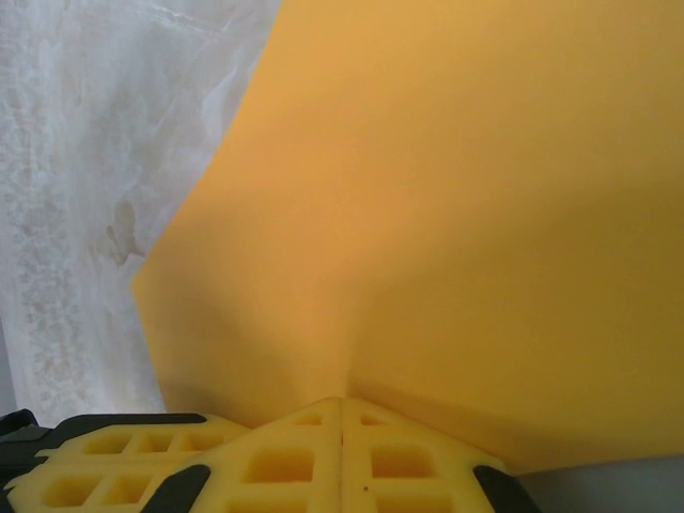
Operator: How far away does the sheet at 460,203 sit from the point where this was shot, in meters? Tell me briefly.
Robot: 0.069 meters from the camera.
Operator: Not the pixel distance, the real one: how far is the table at 75,160 from point 305,176, in meters? Tell me briefly.
Robot: Just about 0.188 meters.
Operator: Give me the direct distance from the sheet at 460,203 to point 220,285. Report lengths in meters. Tell me briefly.
Robot: Estimated: 0.081 meters.
Operator: please estimate depth for the table at 75,160
Report lengths in meters. Tell me briefly.
Robot: About 0.222 meters.
Operator: How far apart, point to point, are point 247,53 and point 379,192, in meters? Tell me briefly.
Robot: I'd say 0.057 meters.
Operator: How far off is point 275,137 from point 444,228, in meters? Tell me briefly.
Robot: roughly 0.050 meters
Operator: Point 305,176 — depth, in meters? Tell me briefly.
Robot: The depth is 0.095 meters.
